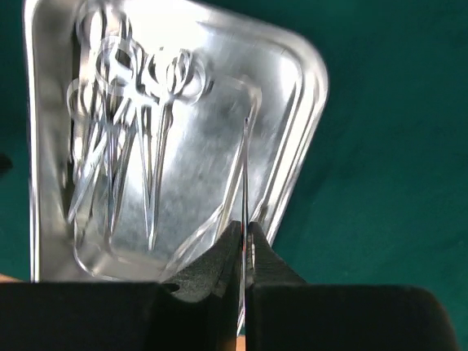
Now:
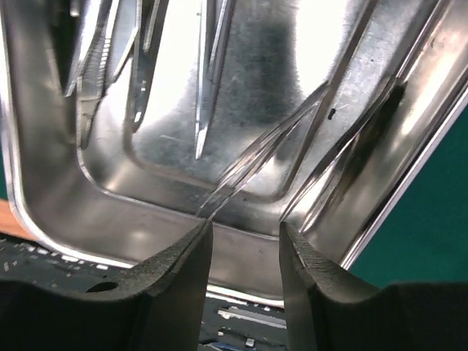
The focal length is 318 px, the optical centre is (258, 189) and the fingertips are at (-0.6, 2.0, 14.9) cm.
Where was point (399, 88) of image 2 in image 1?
[264, 208]
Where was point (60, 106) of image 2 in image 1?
[64, 225]
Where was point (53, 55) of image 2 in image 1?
[61, 201]
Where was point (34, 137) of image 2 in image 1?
[48, 243]
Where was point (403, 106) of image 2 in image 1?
[268, 217]
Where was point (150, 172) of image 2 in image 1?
[121, 260]
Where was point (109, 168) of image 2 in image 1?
[95, 259]
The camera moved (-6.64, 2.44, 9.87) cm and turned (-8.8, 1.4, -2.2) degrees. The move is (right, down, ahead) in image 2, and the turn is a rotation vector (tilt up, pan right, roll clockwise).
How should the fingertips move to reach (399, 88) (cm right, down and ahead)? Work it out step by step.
Same point in image 1: (264, 208)
Lens distortion: small
With the camera's turn undone = (264, 208) rotated by (8.8, -1.4, 2.2) degrees = (256, 159)
Disparity in x = 256 - 399 = -143 px
Pixels from centre = 256 - 258 = -2 px
Depth = (focal length × move right - pixels from centre × move ahead) / disparity = (318 × (-6.64) - (-2) × 9.87) / (-143) = (-2111.52 - (-19.74)) / (-143) = -2091.78 / (-143) = 14.6 cm
Right of the camera = (x - centre x) × depth / focal length = (399 - 258) × 14.6 / 318 = 6.5 cm
Down from the camera = (y - centre y) × depth / focal length = (88 - 189) × 14.6 / 318 = -4.6 cm
From the fingertips = (right, down, depth) - fingertips = (6.5, -4.6, 14.6) - (-0.6, 2.0, 14.9) = (7.1, -6.6, -0.3) cm
Is that point where the fingertips would close? no
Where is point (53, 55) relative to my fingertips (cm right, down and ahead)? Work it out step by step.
Same point in image 1: (61, 201)
Lens distortion: small
With the camera's turn undone = (61, 201) rotated by (8.8, -1.4, 2.2) degrees = (49, 144)
Disparity in y = 144 - 55 = 89 px
Pixels from centre = 144 - 189 = -45 px
Depth = (focal length × move down - pixels from centre × move ahead) / disparity = (318 × 2.44 - (-45) × 9.87) / 89 = (775.92 - (-444.15)) / 89 = 1220.07 / 89 = 13.7 cm
Right of the camera ≈ -9.0 cm
Down from the camera ≈ -5.9 cm
From the fingertips = (right, down, depth) - fingertips = (-9.0, -5.9, 13.7) - (-0.6, 2.0, 14.9) = (-8.4, -7.9, -1.2) cm
Is that point where the fingertips would close? no
